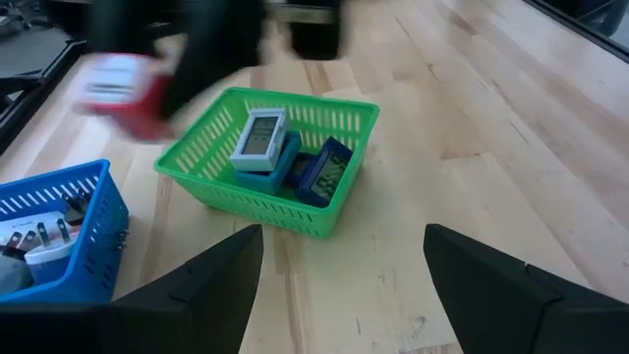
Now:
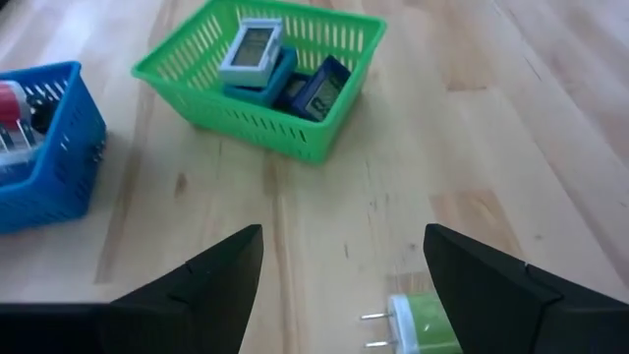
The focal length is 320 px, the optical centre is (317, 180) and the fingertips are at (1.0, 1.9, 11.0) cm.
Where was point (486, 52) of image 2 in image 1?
[474, 120]
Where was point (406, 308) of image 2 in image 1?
out of view
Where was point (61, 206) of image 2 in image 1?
[88, 297]
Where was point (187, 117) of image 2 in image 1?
[202, 200]
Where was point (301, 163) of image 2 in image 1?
[310, 239]
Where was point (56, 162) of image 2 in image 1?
[86, 256]
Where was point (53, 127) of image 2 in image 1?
[85, 223]
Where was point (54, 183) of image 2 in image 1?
[84, 276]
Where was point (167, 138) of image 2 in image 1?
[184, 219]
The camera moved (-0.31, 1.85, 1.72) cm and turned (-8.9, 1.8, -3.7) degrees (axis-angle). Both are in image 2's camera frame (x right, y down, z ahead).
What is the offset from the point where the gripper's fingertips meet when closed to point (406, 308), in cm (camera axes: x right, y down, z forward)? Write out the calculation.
In image 1: out of view, so can't triangulate
Depth by eye: about 14.5 cm
Right of the camera = (x - centre x) * depth / focal length = (406 - 317) * 14.5 / 320 = 4.0 cm
Down from the camera = (y - centre y) * depth / focal length = (308 - 180) * 14.5 / 320 = 5.8 cm
Offset = (right, down, depth) - fingertips = (4.0, 5.8, 14.5) - (1.0, 1.9, 11.0) = (3.0, 3.9, 3.5) cm
Would the fingertips close on that exact spot? no
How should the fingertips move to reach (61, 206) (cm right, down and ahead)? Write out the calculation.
In image 1: (88, 297)
Lens distortion: small
Without the rotation = (88, 297) rotated by (8.9, -1.8, 3.7) degrees = (77, 231)
Parallax in y = 231 - 206 = 25 px
Pixels from centre = 231 - 180 = 51 px
Depth = (focal length * move down - pixels from centre * move ahead) / parallax = (320 * 1.85 - 51 * 1.72) / 25 = (592 - 87.72) / 25 = 504.28 / 25 = 20.2 cm
Right of the camera: about -16.4 cm
Down from the camera: about 1.7 cm
Offset = (right, down, depth) - fingertips = (-16.4, 1.7, 20.2) - (1.0, 1.9, 11.0) = (-17.4, -0.2, 9.2) cm
Would the fingertips close on that exact spot? no
